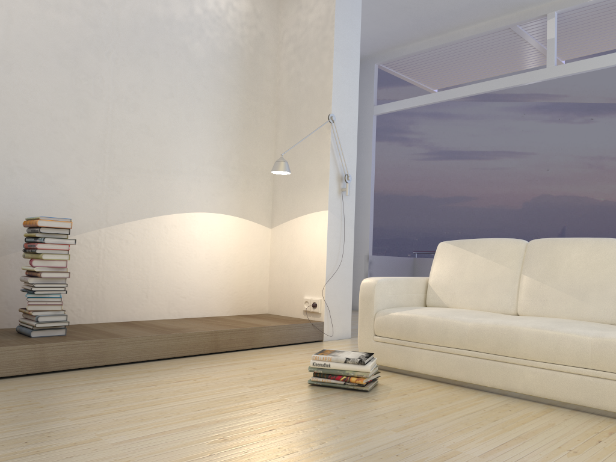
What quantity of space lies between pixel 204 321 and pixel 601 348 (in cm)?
272

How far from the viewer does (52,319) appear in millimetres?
3111

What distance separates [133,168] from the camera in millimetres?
3981

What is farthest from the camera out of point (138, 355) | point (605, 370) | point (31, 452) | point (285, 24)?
point (285, 24)

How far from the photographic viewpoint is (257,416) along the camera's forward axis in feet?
7.31

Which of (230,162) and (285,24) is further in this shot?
(285,24)

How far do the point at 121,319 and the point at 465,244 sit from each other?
2.52 m

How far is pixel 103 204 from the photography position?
3.81 meters

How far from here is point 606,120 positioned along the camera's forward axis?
10.5 metres

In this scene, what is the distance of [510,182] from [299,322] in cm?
770

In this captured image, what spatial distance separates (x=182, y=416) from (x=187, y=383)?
59 cm

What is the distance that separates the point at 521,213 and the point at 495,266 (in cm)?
774

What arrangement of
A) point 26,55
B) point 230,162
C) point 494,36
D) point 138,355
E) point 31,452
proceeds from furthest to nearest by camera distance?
point 494,36 → point 230,162 → point 26,55 → point 138,355 → point 31,452

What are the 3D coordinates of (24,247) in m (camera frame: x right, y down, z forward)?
(-1.71, 0.10, 3.22)

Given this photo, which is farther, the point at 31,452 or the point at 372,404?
the point at 372,404

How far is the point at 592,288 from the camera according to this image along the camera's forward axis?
300 cm

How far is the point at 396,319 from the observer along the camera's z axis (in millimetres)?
3222

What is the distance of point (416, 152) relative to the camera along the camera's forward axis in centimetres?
1078

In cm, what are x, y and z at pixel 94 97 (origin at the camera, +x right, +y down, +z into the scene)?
(-151, -94, 378)

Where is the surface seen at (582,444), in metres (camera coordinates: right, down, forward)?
(1.04, 0.81, 2.02)

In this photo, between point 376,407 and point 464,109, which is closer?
point 376,407

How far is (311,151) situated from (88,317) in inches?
87.9

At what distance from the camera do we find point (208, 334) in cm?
359
